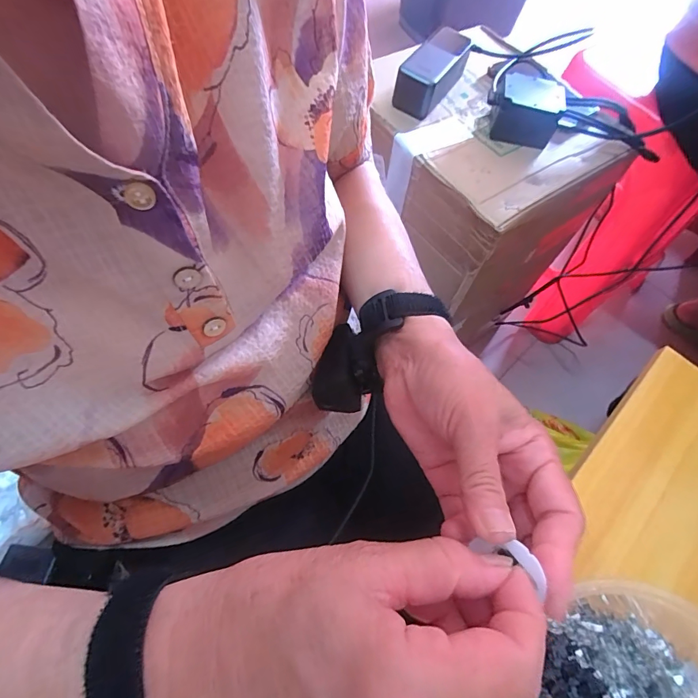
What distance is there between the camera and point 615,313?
3.310ft

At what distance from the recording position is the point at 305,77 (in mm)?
215

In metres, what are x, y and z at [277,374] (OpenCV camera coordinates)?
(-0.047, 0.017, 0.270)

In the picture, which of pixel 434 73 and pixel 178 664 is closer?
pixel 178 664

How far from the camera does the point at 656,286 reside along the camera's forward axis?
3.274ft

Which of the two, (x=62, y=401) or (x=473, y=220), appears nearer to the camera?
(x=62, y=401)

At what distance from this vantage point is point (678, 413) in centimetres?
35.7

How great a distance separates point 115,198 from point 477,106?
55.4cm

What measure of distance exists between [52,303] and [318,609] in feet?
0.548

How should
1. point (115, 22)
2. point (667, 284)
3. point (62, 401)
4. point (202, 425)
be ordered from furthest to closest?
point (667, 284), point (202, 425), point (62, 401), point (115, 22)

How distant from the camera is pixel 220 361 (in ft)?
0.773

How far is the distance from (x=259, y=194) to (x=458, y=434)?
15.9cm

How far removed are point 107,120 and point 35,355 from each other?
0.109 m

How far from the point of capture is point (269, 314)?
0.858ft

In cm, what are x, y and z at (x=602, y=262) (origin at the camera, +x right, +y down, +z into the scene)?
(48.5, -16.6, 77.2)

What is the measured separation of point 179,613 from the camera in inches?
5.62

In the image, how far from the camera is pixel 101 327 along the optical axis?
7.62 inches

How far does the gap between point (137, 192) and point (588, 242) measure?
0.797 metres

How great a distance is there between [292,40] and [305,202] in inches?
3.08

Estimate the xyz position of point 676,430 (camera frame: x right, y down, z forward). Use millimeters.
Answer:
(285, 71, 351)

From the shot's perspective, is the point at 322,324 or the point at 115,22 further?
the point at 322,324

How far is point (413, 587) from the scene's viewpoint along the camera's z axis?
0.149m

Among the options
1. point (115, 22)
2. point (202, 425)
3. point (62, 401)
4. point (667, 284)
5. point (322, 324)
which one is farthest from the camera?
point (667, 284)
